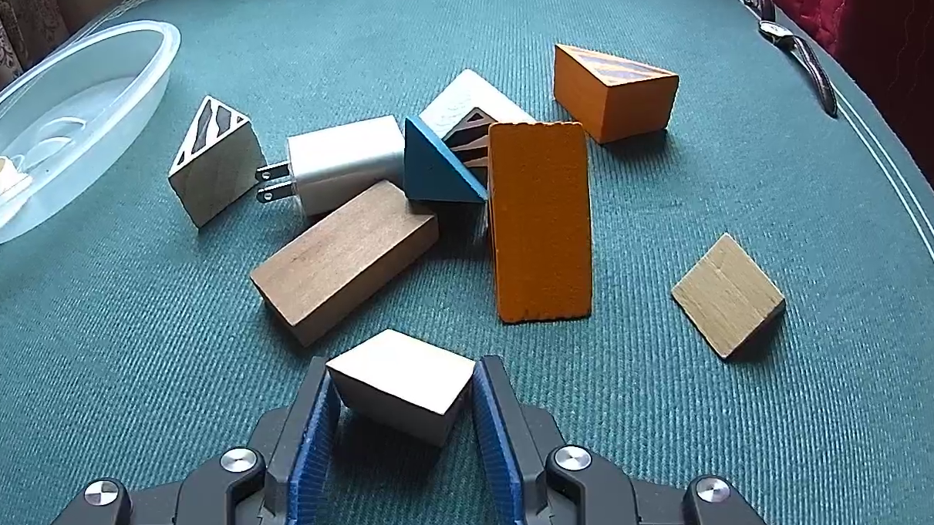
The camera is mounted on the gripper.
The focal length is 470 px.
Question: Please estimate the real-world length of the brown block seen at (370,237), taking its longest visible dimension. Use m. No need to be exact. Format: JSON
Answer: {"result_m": 0.06}

